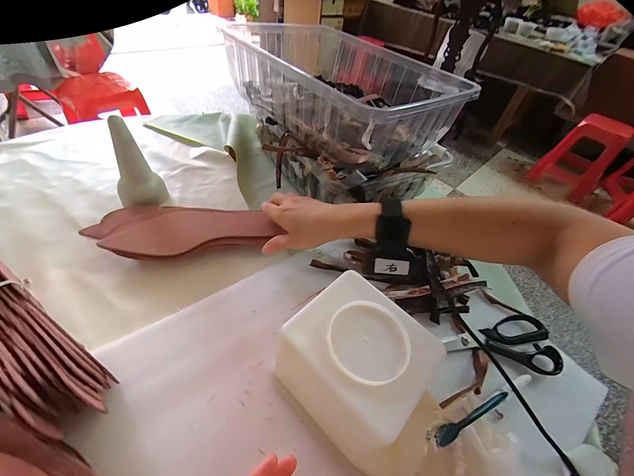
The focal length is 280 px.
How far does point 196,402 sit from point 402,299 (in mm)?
272

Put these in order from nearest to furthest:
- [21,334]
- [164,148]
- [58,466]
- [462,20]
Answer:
[58,466]
[21,334]
[164,148]
[462,20]

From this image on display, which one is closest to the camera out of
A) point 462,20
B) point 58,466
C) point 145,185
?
point 58,466

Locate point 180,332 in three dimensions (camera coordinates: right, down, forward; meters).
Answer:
(-0.155, 0.108, 0.316)

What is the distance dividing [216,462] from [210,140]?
564 mm

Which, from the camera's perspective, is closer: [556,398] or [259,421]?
[259,421]

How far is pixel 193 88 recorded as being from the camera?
6.976ft

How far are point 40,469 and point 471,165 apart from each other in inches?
96.40

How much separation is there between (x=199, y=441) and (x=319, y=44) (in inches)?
27.67

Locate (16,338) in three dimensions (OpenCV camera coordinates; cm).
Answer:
(-25.2, 8.4, 23.2)

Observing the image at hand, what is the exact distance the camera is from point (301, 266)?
1.309 ft

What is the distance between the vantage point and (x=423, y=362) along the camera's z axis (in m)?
0.23

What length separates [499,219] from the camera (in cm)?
27.8

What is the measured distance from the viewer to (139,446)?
9.41 inches

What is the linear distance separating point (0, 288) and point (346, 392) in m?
0.33

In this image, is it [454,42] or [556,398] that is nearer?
[556,398]

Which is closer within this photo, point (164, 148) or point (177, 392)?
point (177, 392)

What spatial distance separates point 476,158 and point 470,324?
225.5 cm

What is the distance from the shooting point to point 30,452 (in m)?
0.21

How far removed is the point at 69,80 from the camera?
1.24 meters

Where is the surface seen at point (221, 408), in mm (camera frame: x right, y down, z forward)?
(-94, 169, 274)

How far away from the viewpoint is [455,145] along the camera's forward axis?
2.10m

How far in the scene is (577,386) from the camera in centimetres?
33.8
